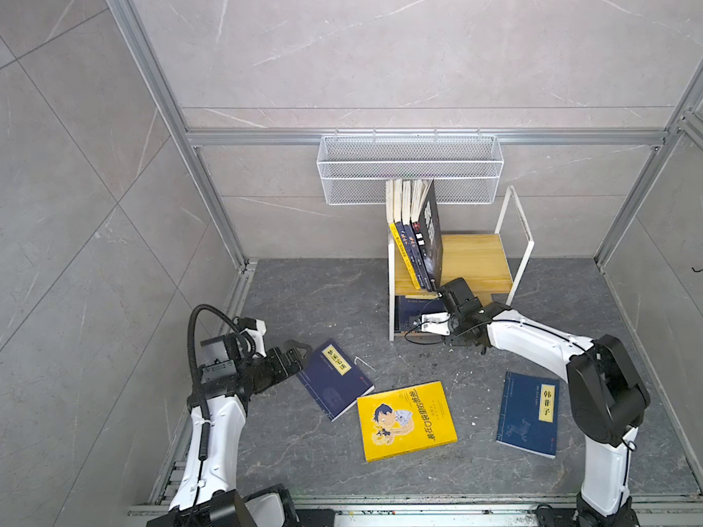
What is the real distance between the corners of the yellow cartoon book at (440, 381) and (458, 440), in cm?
14.4
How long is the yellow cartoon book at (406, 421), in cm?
21.4
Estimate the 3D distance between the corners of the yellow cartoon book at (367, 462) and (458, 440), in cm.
21.1
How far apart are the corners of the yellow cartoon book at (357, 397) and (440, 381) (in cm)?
20.8
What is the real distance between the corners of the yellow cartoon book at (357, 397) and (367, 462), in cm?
14.9
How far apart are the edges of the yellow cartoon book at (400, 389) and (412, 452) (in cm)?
14.5
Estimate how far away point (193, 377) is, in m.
0.56
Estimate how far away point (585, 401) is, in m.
0.52
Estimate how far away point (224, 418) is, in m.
0.53
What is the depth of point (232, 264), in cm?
124.2
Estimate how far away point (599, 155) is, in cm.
100.3
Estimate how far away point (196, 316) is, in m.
0.63
